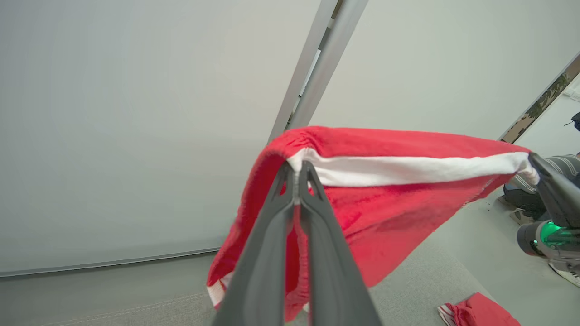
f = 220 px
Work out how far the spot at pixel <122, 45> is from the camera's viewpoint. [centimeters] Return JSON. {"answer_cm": 29.8}
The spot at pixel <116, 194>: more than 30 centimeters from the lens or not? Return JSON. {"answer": true}
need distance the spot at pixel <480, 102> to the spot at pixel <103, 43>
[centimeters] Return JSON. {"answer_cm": 91.9}
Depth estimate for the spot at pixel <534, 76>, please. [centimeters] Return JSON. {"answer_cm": 67.1}
